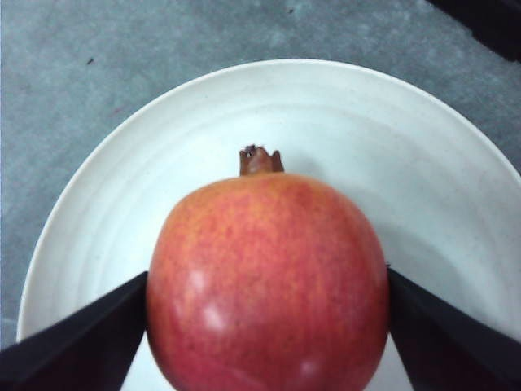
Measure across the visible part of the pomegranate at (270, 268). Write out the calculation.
Physical size ≈ 6.6 cm
Edge pixels: (150, 268), (385, 268)
Size in the image = 385 - 150 = 235 px
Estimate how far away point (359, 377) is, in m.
0.091
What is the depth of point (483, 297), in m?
0.144
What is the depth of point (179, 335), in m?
0.088
